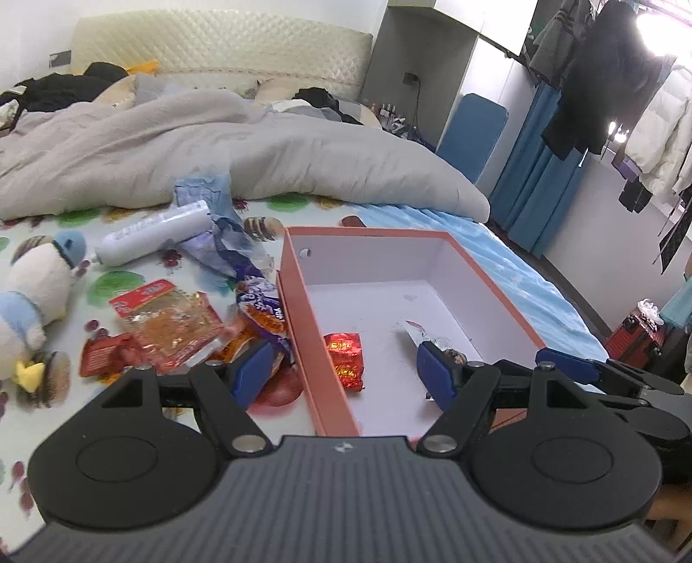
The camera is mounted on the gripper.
> How far does point (284, 17) lie from the point of view of this shot?
4.6ft
> Check whether the distance from the camera to point (210, 344) is below 2ft.
Yes
> Can you tell if point (520, 58) is closer to the camera than point (97, 369)?
No
> What's the camera's distance to point (424, 79)?
6.0ft
> Need the closer of point (307, 24) and point (523, 145) to the camera.
Point (307, 24)
